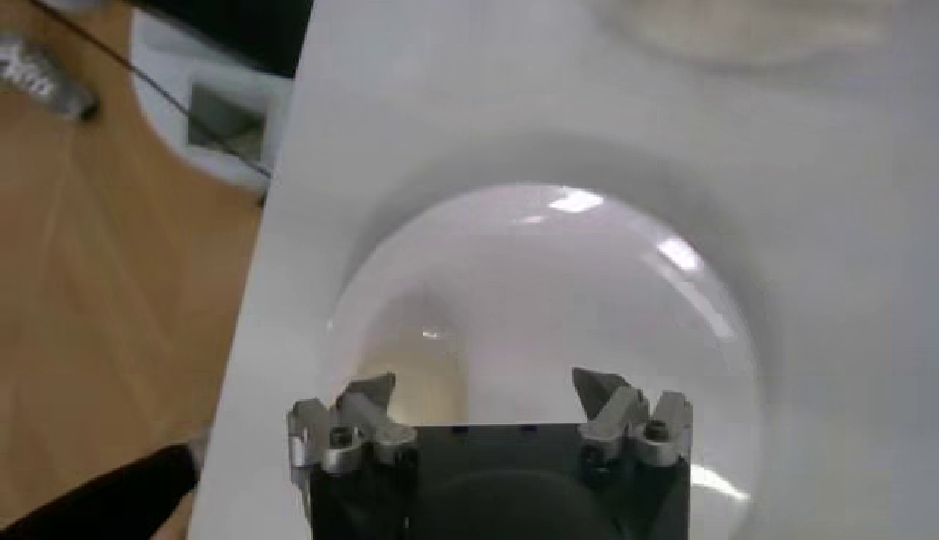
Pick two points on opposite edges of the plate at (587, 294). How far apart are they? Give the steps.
Real span ≈ 30.2 cm
Opposite edges: (367, 260), (759, 409)
Span in pixels = √((759 − 367)² + (409 − 260)²) = 419 px
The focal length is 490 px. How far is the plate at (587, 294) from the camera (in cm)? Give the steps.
Distance from the camera = focal length × real span ÷ span in pixels = 490 × 30.2 ÷ 419 = 35.3 cm
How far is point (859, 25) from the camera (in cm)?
35.0
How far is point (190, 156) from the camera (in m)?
0.988
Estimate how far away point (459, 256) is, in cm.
36.3
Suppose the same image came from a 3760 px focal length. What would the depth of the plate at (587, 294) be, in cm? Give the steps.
Distance from the camera = focal length × real span ÷ span in pixels = 3760 × 30.2 ÷ 419 = 271.0 cm
